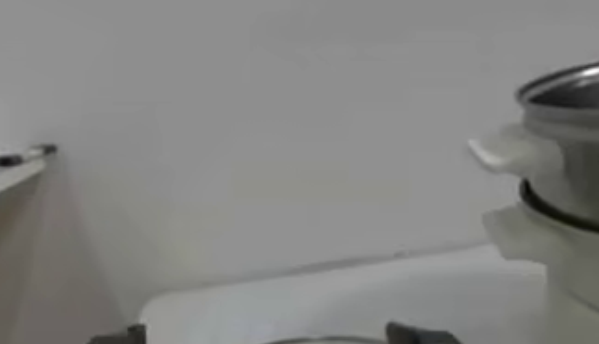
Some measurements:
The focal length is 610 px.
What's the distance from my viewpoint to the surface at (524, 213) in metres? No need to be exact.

approximately 0.44m

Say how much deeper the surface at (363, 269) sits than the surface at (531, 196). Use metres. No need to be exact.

approximately 0.31m

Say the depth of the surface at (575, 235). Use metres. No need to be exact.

approximately 0.39m

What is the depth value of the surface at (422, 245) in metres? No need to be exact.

approximately 0.77m

